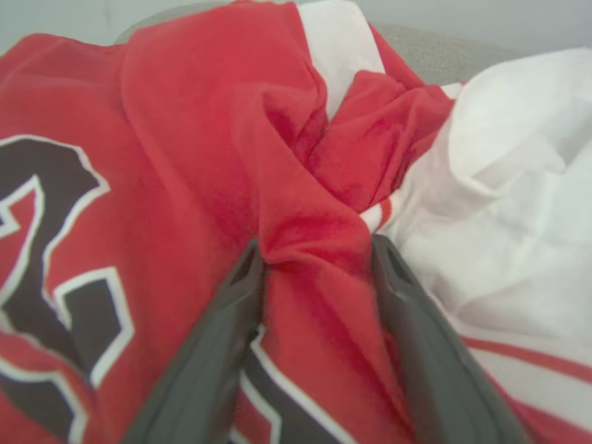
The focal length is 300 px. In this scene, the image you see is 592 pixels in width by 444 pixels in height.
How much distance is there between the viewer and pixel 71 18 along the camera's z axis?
0.39m

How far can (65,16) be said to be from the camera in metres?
0.39

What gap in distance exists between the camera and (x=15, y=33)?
0.43 meters

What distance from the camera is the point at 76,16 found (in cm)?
38.9

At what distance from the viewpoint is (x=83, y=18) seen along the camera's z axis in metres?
0.39
